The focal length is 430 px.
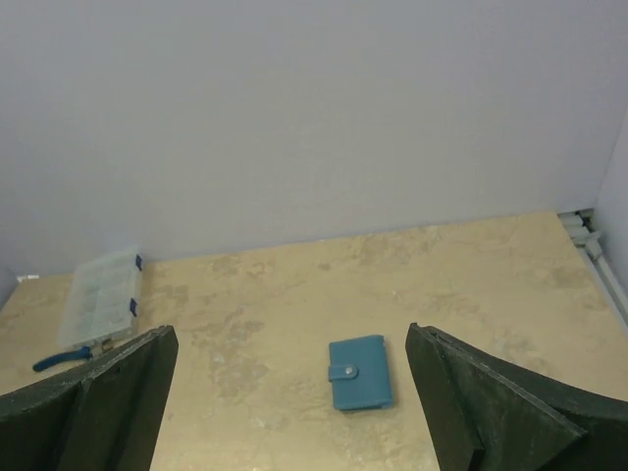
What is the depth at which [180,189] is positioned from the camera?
2.462 feet

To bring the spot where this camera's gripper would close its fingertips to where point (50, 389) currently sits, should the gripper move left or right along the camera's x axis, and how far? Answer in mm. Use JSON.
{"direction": "left", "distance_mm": 46}

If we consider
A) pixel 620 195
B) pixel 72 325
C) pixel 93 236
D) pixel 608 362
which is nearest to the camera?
pixel 608 362

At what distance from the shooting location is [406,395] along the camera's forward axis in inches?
22.09

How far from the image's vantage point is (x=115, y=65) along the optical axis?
0.60 m

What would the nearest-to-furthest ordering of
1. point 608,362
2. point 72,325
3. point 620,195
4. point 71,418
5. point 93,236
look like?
point 71,418
point 608,362
point 620,195
point 72,325
point 93,236

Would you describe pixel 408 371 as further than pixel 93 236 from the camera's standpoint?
No

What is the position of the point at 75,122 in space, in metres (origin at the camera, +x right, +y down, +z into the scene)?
(-0.382, -0.181, 0.665)

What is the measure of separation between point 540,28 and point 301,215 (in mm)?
444

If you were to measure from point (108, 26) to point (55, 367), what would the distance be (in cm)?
55.8

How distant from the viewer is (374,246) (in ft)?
2.53

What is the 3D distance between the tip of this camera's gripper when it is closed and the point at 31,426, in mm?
90

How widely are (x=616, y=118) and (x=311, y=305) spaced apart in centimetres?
52.6

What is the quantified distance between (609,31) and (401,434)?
1.846ft

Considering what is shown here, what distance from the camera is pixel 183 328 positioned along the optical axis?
73.2 cm

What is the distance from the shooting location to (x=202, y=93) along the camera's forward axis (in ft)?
2.04

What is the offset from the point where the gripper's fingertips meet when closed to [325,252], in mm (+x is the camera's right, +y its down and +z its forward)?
(27, 3, 638)

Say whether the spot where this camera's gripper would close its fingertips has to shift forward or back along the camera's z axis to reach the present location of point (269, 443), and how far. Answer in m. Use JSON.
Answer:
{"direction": "forward", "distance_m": 0.404}

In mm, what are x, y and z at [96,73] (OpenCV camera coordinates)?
(-316, -236, 606)

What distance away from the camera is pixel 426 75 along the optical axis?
58.9 centimetres

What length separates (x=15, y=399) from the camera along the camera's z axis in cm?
7.8

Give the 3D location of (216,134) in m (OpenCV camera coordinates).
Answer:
(-0.155, -0.159, 0.670)

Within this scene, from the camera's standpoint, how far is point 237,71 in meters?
0.60

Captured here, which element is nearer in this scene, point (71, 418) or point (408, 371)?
point (71, 418)

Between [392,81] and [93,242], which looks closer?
[392,81]

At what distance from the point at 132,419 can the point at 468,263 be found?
26.20 inches

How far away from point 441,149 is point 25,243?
2.771ft
